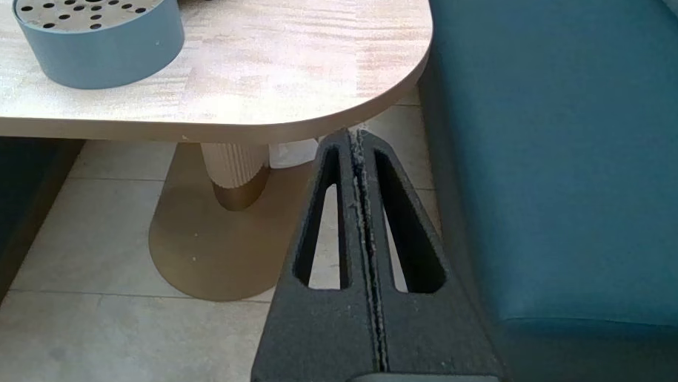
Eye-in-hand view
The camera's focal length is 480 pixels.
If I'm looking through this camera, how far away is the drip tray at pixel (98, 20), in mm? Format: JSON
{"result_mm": 329}
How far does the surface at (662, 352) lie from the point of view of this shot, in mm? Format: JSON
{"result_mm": 639}
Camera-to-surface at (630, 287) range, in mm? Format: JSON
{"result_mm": 597}
